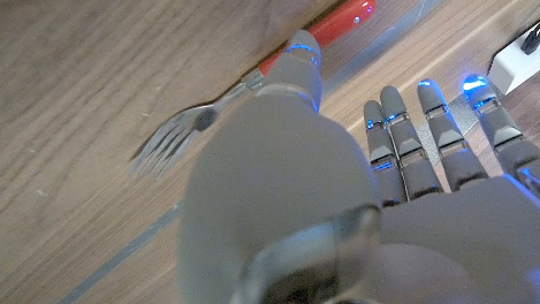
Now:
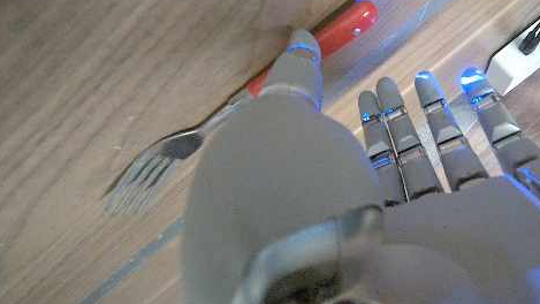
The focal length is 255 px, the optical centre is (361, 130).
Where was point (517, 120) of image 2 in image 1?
[518, 122]
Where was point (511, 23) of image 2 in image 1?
[513, 22]
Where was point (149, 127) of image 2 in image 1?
[172, 98]
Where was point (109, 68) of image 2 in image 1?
[145, 41]
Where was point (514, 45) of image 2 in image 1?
[516, 44]
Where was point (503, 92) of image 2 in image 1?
[505, 92]
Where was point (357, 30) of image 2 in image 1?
[357, 18]
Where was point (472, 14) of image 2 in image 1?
[471, 11]
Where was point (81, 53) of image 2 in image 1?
[123, 26]
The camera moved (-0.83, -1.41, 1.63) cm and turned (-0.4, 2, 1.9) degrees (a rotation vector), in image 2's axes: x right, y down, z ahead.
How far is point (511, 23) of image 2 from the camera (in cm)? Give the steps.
Same point in image 1: (513, 22)
Lens distortion: small, but non-square pixels can throw off triangulation
Estimated depth ≈ 33.2 cm
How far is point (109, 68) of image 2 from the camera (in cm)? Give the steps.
Same point in image 1: (145, 41)
Lens distortion: small, but non-square pixels can throw off triangulation
Estimated depth ≈ 10.6 cm
